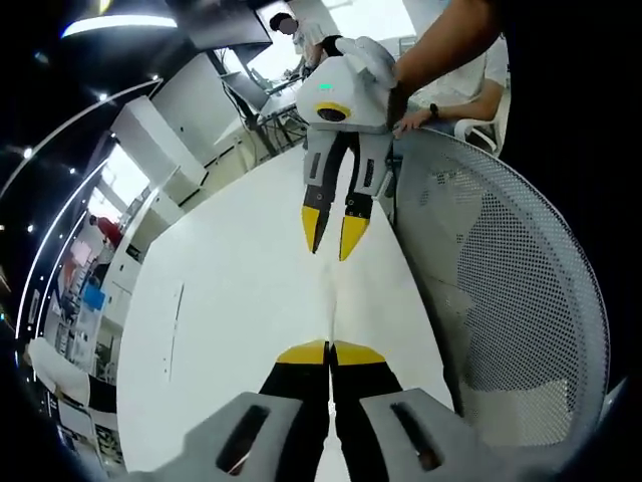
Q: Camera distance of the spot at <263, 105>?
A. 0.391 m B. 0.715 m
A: B. 0.715 m
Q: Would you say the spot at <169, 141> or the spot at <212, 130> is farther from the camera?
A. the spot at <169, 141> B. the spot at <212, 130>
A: B. the spot at <212, 130>
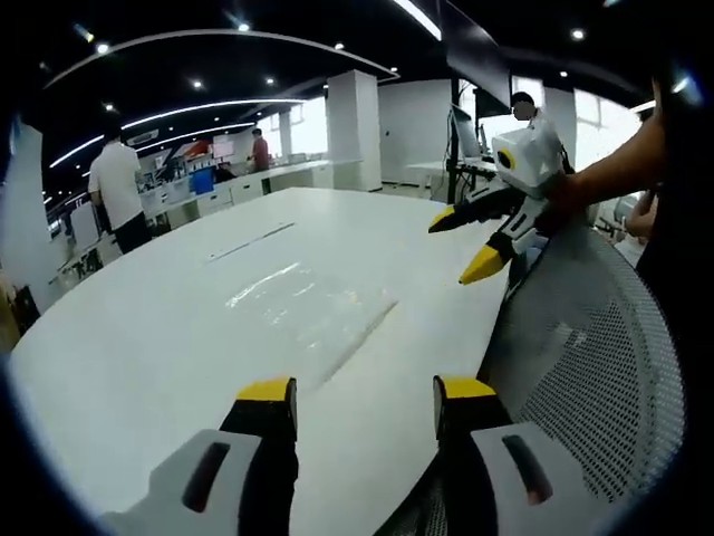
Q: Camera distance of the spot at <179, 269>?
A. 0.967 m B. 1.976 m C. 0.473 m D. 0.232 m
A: C. 0.473 m
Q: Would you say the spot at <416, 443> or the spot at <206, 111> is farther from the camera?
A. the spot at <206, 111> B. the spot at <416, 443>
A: A. the spot at <206, 111>
